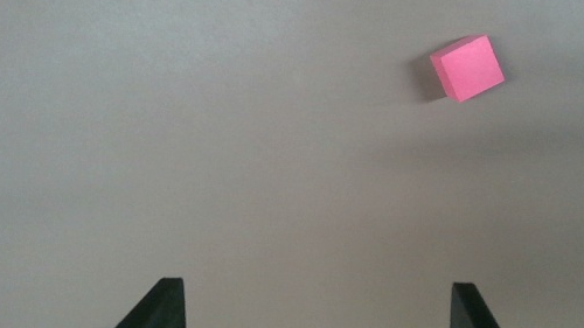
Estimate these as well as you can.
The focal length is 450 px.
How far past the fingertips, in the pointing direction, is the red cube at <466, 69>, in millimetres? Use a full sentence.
Measured along the approach axis, the fingertips are short of the red cube at <466, 69> by 375 mm.
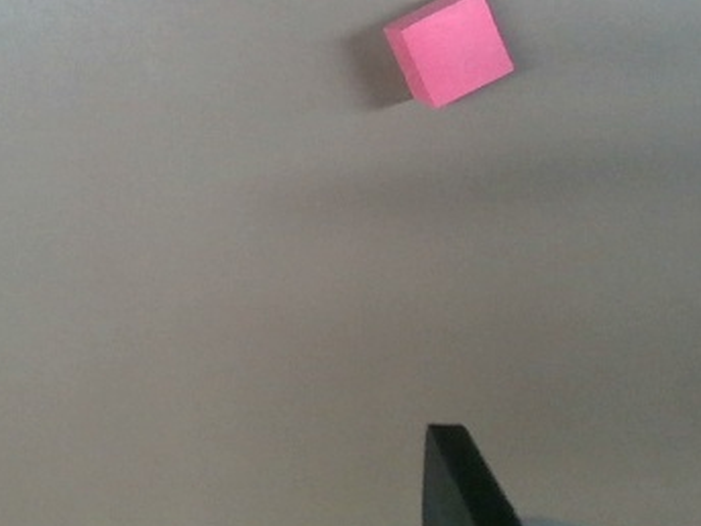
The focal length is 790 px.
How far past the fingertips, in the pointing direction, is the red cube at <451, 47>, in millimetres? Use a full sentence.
Measured along the approach axis, the fingertips are short of the red cube at <451, 47> by 374 mm.
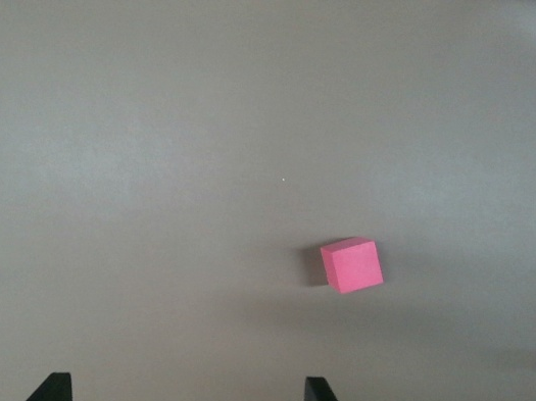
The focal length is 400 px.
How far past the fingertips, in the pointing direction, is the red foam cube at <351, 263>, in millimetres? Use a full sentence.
Measured along the approach axis, the fingertips are short of the red foam cube at <351, 263> by 367 mm.
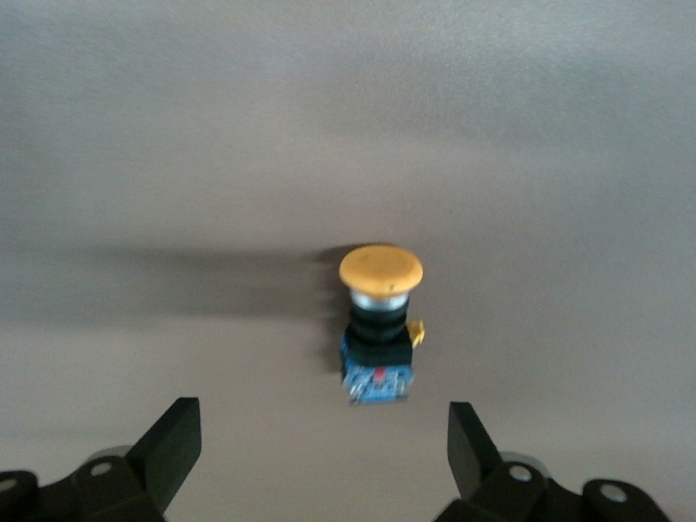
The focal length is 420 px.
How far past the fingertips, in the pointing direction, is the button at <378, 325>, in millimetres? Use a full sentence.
Measured along the approach axis, the fingertips are short of the button at <378, 325> by 44 mm.
